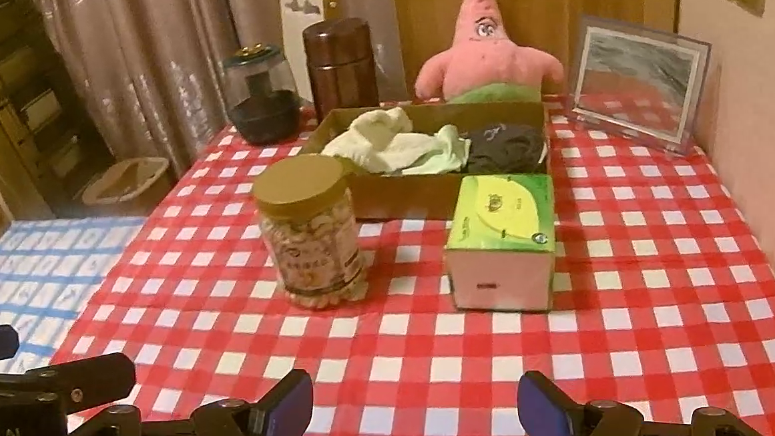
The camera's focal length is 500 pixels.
Q1. In a depth map where nearer surfaces are rendered brighter, which of the tan lid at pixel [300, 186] or the pink star plush would appear darker?
A1. The pink star plush.

Q2. To move the view from the tan lid over to the pink star plush, should the camera pan right or left?
A2. Right.

Q3. Dragging both straight at the camera, does the tan lid reach it before the pink star plush?
A3. Yes.

Q4. If I want a cropped picture showing the tan lid without the pink star plush, should I cut from the left or right side?
A4. Right.

